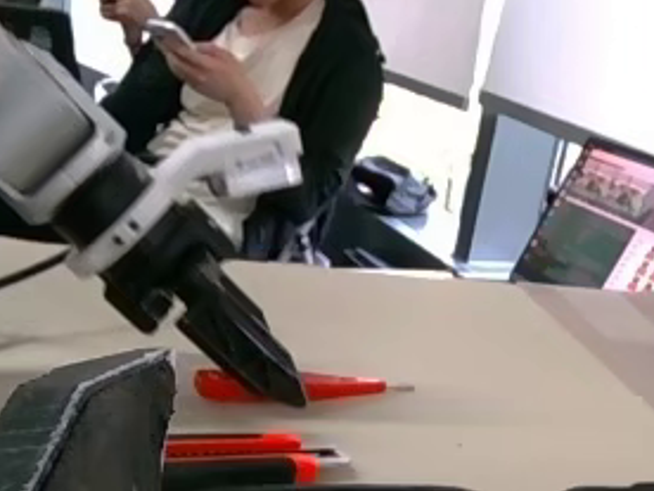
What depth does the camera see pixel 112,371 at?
88 mm
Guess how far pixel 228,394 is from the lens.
458 mm
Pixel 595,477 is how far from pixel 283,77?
914 mm
